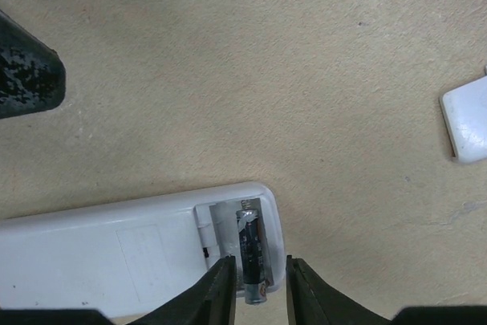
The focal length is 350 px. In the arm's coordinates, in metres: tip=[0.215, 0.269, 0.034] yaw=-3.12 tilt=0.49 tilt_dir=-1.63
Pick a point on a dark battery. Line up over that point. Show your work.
Dark battery: at (246, 216)
Going straight down, the gripper lands at: (262, 256)
Error right in the picture ≈ -0.007 m
Error up in the picture ≈ 0.016 m
Picture right, in the arm's axes = (cos(yaw), sin(yaw)) = (cos(-3.12), sin(-3.12)) = (-1.000, -0.022)
Picture up, in the arm's axes = (-sin(yaw), cos(yaw)) = (0.022, -1.000)
Move = error right × picture right + error up × picture up = -0.007 × (-1.000, -0.022) + 0.016 × (0.022, -1.000) = (0.007, -0.016) m
Goal = tip + move = (0.215, 0.269) + (0.007, -0.016) = (0.222, 0.253) m
Length of the move = √(0.007² + (-0.016)²) = 0.017 m
Lined up to begin with (within 0.02 m)? 0.017 < 0.02, so yes
